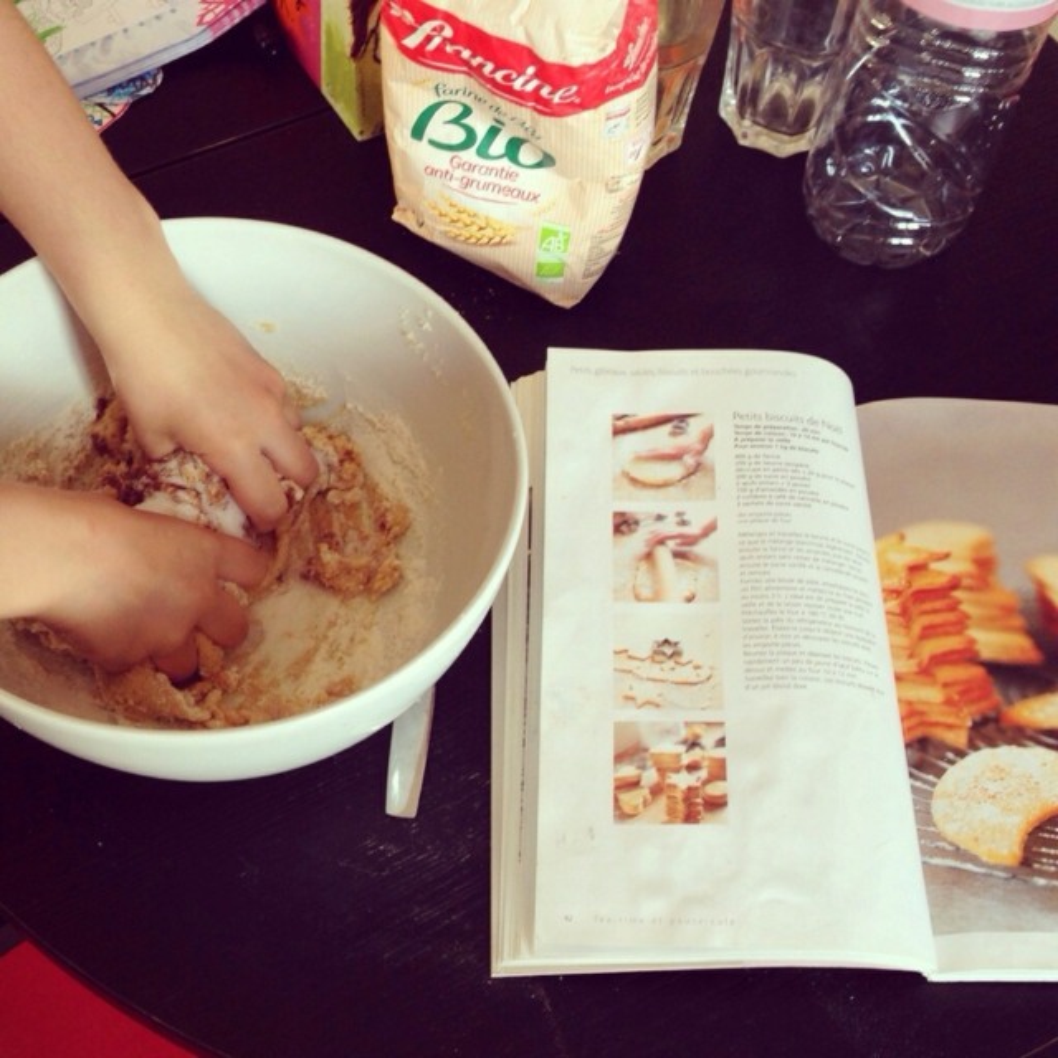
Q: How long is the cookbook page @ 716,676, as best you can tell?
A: About 230 mm.
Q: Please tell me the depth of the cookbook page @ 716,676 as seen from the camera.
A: Around 684 mm.
